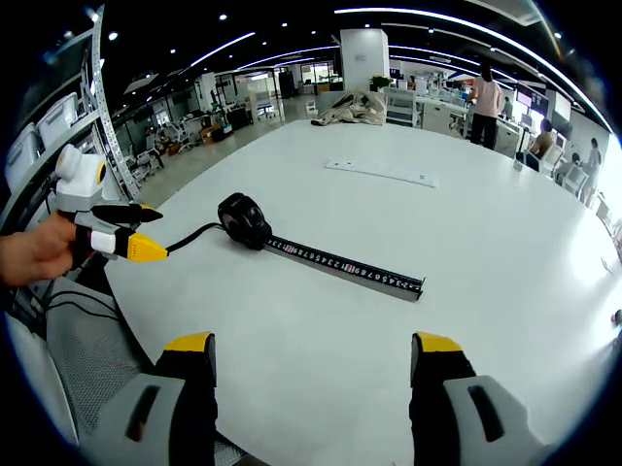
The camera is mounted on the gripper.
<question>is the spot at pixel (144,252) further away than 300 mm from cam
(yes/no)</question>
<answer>No</answer>
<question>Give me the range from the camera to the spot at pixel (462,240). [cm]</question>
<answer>29.9 cm</answer>
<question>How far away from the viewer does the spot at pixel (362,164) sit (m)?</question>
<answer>0.521 m</answer>
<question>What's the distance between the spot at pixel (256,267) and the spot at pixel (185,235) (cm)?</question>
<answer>21.9 cm</answer>
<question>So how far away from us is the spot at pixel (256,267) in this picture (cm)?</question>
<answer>31.0 cm</answer>
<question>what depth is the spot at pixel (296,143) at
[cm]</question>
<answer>71.0 cm</answer>
